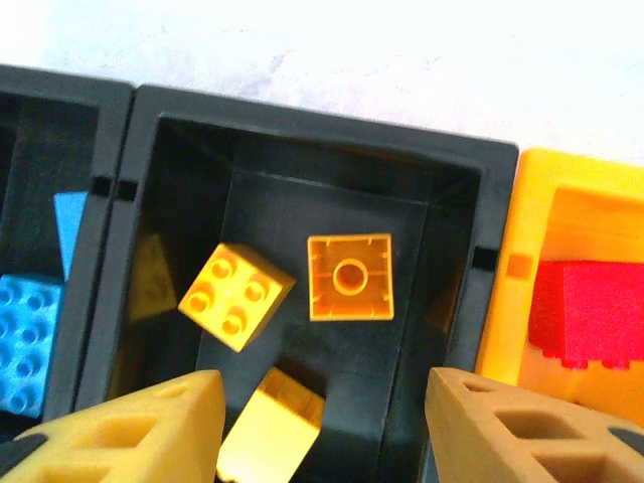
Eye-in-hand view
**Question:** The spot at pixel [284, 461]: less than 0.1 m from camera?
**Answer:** No

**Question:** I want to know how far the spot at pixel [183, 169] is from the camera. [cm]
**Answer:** 14.8 cm

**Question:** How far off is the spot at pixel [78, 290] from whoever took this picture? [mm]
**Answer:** 125 mm

